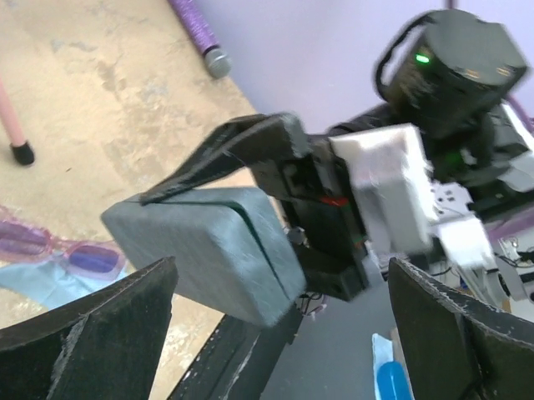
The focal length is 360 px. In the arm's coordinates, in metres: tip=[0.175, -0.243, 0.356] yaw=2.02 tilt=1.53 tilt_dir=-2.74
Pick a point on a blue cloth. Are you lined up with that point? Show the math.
Blue cloth: pixel (41, 281)
Where the gripper would land, going straight down: (240, 282)
Gap right in the picture ≈ -0.035 m
Gap up in the picture ≈ 0.095 m
Picture right, in the arm's axes = (cos(yaw), sin(yaw)) = (cos(2.02), sin(2.02)) = (-0.434, 0.901)
Picture up, in the arm's axes = (-sin(yaw), cos(yaw)) = (-0.901, -0.434)
Move = gap right × picture right + gap up × picture up = -0.035 × (-0.434, 0.901) + 0.095 × (-0.901, -0.434) = (-0.070, -0.073) m
Target = tip + move = (0.175, -0.243) + (-0.070, -0.073) = (0.105, -0.316) m
Length of the move = √((-0.070)² + (-0.073)²) = 0.101 m
Lined up (within 0.02 m)? 0.101 ≥ 0.02, so no
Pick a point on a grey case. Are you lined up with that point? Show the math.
Grey case: pixel (213, 227)
Where the gripper would land, going straight down: (240, 282)
Gap right in the picture ≈ -0.020 m
Gap up in the picture ≈ 0.018 m
Picture right, in the arm's axes = (cos(yaw), sin(yaw)) = (cos(2.02), sin(2.02)) = (-0.434, 0.901)
Picture up, in the arm's axes = (-sin(yaw), cos(yaw)) = (-0.901, -0.434)
Move = gap right × picture right + gap up × picture up = -0.020 × (-0.434, 0.901) + 0.018 × (-0.901, -0.434) = (-0.008, -0.026) m
Target = tip + move = (0.175, -0.243) + (-0.008, -0.026) = (0.167, -0.269) m
Length of the move = √((-0.008)² + (-0.026)²) = 0.027 m
Lined up (within 0.02 m)? 0.027 ≥ 0.02, so no
